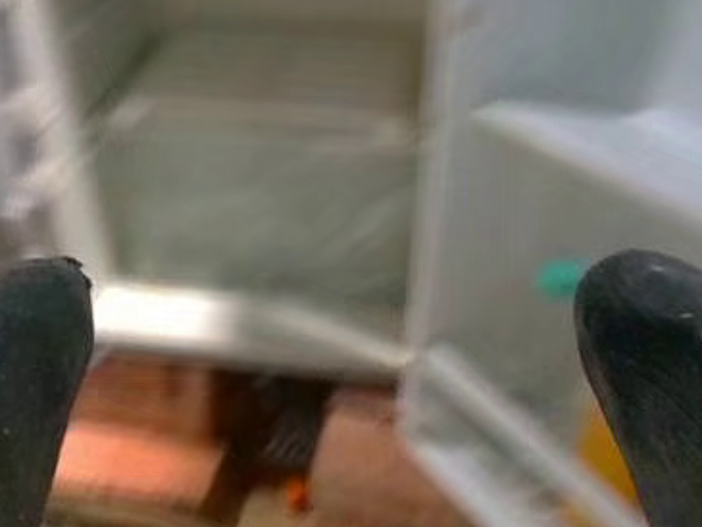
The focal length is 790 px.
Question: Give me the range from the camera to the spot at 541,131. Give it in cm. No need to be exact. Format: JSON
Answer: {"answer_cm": 47}

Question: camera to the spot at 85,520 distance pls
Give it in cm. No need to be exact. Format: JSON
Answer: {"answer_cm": 88}

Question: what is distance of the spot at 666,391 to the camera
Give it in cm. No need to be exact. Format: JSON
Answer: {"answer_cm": 8}

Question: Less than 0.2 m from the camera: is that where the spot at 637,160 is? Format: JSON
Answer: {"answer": false}

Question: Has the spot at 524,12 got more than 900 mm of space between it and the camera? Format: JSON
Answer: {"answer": false}

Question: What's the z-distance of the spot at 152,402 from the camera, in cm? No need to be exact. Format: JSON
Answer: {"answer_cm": 92}

